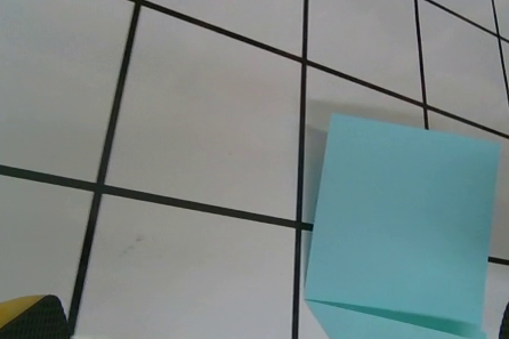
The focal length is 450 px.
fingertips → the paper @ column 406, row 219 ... 163 mm
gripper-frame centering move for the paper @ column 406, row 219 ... right 67 mm / down 67 mm
